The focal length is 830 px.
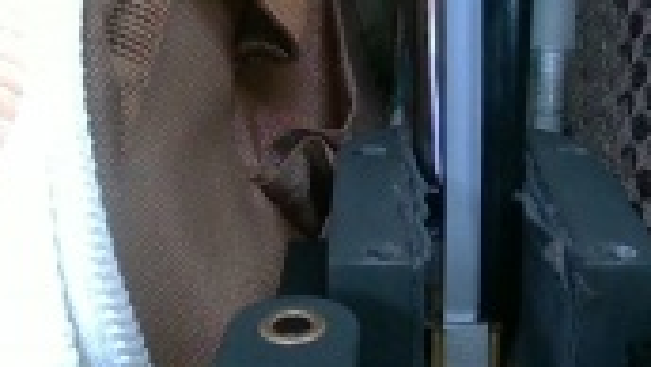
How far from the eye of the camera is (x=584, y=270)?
0.237ft

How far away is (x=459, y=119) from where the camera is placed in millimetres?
89

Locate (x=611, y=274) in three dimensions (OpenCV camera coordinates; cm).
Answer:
(2.6, 0.8, 7.2)

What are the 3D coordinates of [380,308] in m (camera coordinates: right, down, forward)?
(0.005, 0.012, 0.078)

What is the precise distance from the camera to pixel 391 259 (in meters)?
0.078

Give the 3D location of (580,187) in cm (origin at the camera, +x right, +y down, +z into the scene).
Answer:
(2.7, 0.0, 8.5)

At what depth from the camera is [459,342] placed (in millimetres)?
91

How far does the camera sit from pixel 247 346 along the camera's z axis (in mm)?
69

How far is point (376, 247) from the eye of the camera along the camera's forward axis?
7.8 cm

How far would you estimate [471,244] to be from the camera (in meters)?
0.090

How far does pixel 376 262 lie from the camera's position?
0.252 feet

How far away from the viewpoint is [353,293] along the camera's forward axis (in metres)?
0.077
